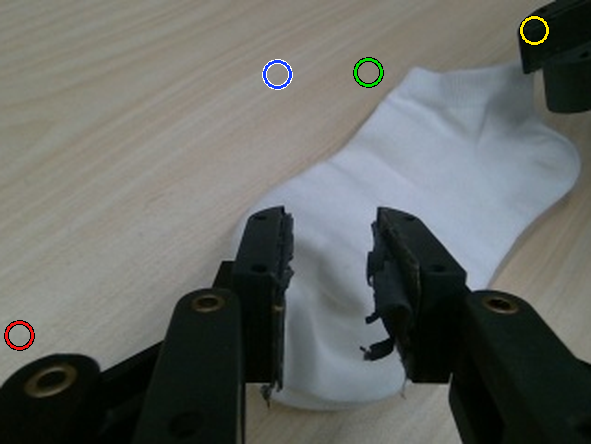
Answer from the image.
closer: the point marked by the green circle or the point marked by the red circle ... the point marked by the red circle
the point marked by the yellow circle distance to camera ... 165 mm
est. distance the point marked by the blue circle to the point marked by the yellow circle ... 116 mm
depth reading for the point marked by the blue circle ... 207 mm
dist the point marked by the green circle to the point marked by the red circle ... 197 mm
